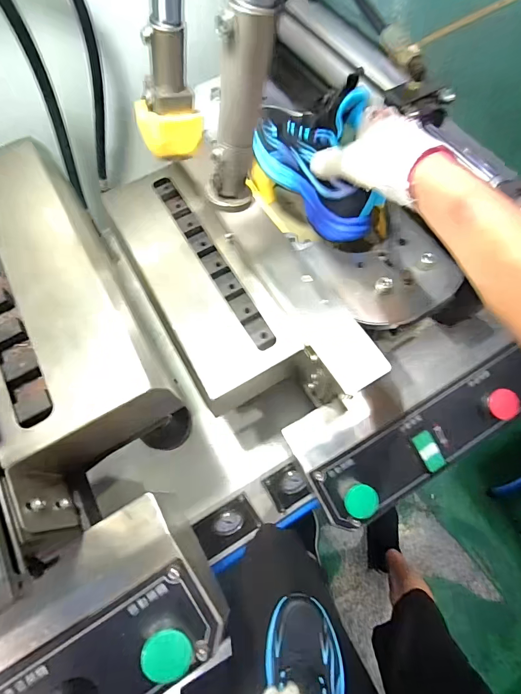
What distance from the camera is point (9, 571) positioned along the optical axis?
222mm

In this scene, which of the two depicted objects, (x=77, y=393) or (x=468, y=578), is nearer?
(x=77, y=393)

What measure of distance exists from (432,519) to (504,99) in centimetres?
209.1

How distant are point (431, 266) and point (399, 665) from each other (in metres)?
0.722

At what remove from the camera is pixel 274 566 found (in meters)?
0.536

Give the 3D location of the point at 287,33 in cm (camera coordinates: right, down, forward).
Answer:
(4.0, -46.0, 52.0)

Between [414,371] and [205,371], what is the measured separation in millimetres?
283

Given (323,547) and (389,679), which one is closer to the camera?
(389,679)

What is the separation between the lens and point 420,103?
1.353 ft

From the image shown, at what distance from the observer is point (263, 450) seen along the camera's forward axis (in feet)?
1.961

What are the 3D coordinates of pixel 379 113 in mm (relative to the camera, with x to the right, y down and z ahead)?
(123, -241, 365)

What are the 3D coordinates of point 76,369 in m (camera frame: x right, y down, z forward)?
(-0.155, 0.019, 0.299)

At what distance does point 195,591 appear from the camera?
0.323m

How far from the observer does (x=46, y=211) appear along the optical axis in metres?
0.371

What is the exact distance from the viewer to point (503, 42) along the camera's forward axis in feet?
5.784

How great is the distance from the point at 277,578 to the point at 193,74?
66.6cm

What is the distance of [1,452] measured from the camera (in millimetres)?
276

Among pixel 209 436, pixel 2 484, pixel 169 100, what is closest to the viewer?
pixel 2 484

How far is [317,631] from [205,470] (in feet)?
0.849

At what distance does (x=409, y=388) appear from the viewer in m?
0.475

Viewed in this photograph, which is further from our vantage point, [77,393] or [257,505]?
[257,505]

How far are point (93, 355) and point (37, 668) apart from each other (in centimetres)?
26.4

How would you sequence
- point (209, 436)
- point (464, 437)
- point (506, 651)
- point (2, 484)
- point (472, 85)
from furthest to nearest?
point (472, 85)
point (506, 651)
point (209, 436)
point (464, 437)
point (2, 484)
